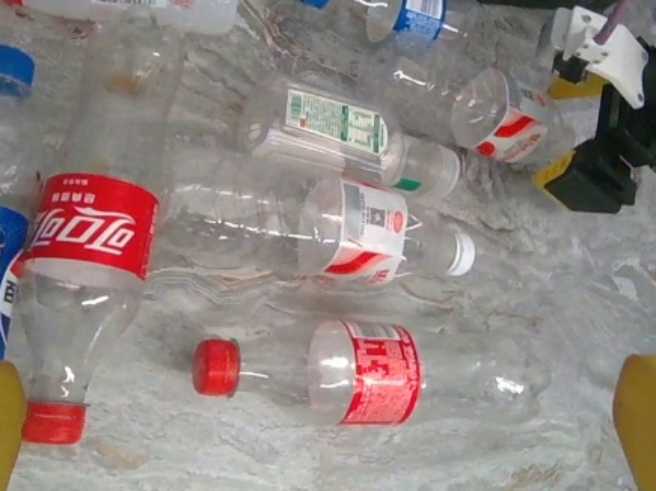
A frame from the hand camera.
[request] If a gripper is opened to exactly fit the red-labelled bottle at x=91, y=237 and then used on the small red cap at x=217, y=356, would the opening be too wide or too narrow?
[reply] too wide
[request] If someone claimed the small red cap at x=217, y=356 is larger than the red-labelled bottle at x=91, y=237, would they be in error?
[reply] yes
[request] Sweeping your eyes right to left across the picture, which one do you see second, the small red cap at x=217, y=356 or the red-labelled bottle at x=91, y=237?
[reply] the red-labelled bottle
[request] If this picture were rotated 180 degrees, would the red-labelled bottle at x=91, y=237 end up to the left or right of the small red cap at x=217, y=356?
[reply] right
